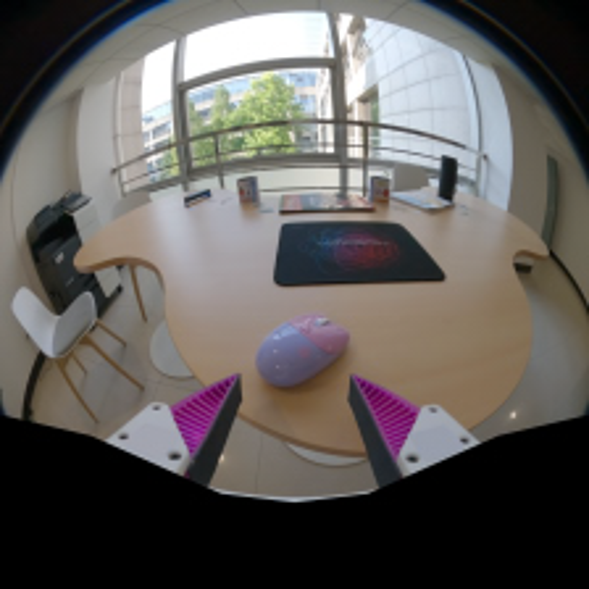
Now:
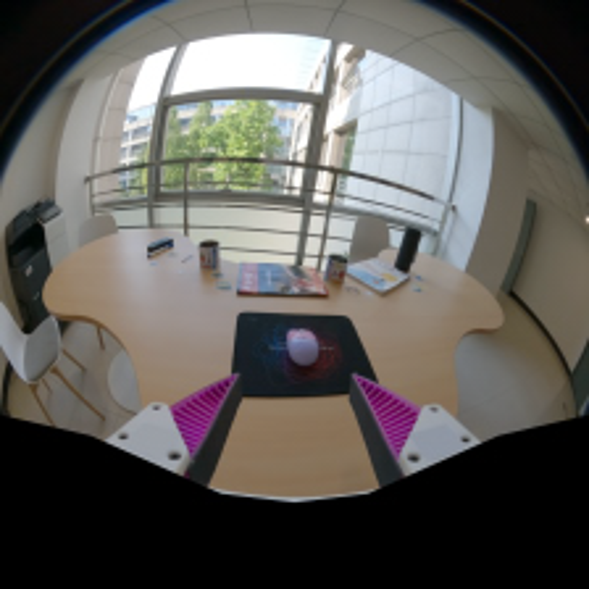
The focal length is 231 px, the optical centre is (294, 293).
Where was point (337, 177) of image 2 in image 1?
[368, 131]
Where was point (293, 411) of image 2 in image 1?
[350, 296]
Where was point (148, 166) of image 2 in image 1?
[176, 146]
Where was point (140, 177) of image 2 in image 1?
[169, 157]
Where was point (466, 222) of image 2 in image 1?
[499, 169]
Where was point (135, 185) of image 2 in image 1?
[165, 165]
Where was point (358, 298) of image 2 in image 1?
[407, 213]
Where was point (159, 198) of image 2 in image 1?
[192, 174]
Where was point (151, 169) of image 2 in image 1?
[179, 148]
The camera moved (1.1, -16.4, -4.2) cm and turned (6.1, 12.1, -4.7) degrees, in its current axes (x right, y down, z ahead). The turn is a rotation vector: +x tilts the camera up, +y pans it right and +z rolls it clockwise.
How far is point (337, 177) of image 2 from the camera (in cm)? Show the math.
In image 1: (368, 131)
Lens distortion: too large to triangulate
Depth ≈ 177.6 cm
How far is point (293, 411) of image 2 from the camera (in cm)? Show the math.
In image 1: (350, 296)
Lens distortion: too large to triangulate
Depth ≈ 36.3 cm
